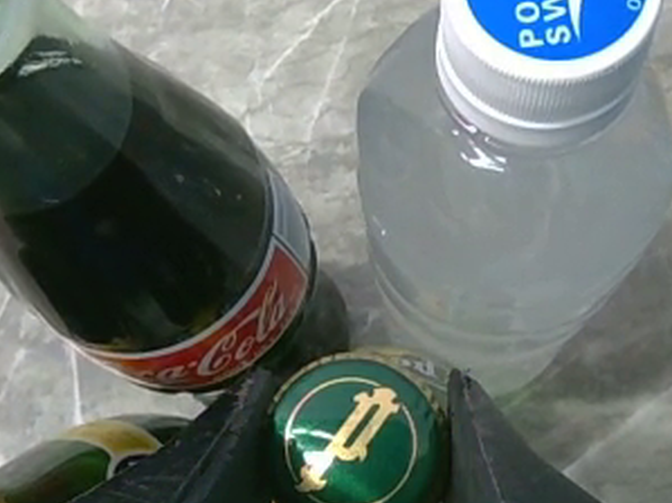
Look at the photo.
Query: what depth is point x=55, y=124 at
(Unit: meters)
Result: 0.121
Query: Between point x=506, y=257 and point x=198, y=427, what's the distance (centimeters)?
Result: 7.0
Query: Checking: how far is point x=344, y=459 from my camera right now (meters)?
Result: 0.121
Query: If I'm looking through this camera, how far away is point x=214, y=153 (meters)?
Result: 0.157
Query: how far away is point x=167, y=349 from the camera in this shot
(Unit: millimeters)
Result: 174
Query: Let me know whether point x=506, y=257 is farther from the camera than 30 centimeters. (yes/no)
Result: No.
